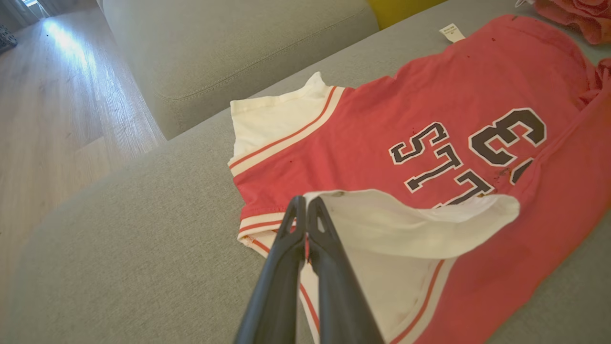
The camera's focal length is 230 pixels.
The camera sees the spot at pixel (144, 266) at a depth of 8.2 inches.
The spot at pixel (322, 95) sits 11.0 inches from the camera.
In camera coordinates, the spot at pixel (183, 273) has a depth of 7.8 inches.
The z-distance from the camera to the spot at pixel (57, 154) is 35.8 inches.
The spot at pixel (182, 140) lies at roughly 12.2 inches from the camera.
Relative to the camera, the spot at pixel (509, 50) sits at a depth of 11.1 inches.
